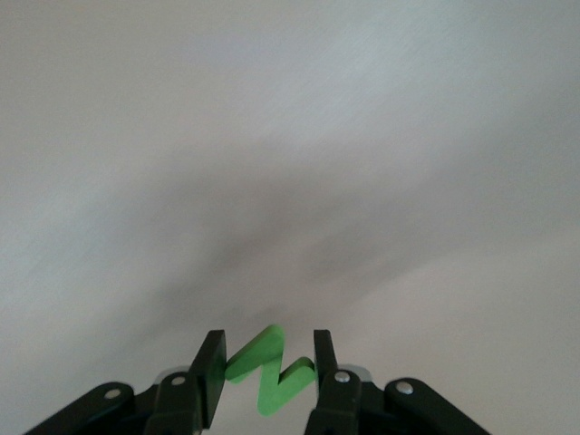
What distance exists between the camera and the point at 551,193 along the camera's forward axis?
20.8 cm

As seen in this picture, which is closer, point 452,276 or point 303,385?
point 303,385

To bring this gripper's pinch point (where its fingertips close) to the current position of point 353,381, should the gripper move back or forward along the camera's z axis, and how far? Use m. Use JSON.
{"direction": "back", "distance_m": 0.050}

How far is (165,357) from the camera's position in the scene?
0.772 ft

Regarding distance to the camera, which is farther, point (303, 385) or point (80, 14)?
point (80, 14)

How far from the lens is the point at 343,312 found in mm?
226

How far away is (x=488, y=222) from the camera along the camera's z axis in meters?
0.212

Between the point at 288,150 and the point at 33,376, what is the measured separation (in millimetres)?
233

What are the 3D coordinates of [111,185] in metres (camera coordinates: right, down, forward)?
(-0.108, -0.020, 0.210)

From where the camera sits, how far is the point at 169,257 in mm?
219

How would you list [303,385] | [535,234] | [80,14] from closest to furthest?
[303,385] → [80,14] → [535,234]

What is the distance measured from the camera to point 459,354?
23.3 cm

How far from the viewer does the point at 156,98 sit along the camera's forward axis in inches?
7.81

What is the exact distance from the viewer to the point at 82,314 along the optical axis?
0.229 meters

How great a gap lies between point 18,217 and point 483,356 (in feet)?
1.024

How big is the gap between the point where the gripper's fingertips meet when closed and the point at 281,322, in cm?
6.5

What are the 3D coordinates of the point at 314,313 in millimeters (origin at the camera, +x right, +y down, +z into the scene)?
(15, 61, 227)

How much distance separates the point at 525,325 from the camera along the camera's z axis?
0.746ft

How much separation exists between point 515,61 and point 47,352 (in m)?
0.342

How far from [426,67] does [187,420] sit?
0.199m

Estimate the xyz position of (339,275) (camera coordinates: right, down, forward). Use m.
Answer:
(0.030, 0.036, 0.221)

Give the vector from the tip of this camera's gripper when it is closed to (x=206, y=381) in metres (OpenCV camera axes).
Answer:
(-0.019, -0.003, -0.042)

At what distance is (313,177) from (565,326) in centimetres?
19.3

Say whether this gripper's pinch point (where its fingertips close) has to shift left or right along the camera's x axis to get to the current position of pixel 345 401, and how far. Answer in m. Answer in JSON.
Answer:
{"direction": "right", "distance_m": 0.026}

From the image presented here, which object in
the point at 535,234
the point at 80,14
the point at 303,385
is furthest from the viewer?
the point at 535,234

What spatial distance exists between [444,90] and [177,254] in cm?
18.5
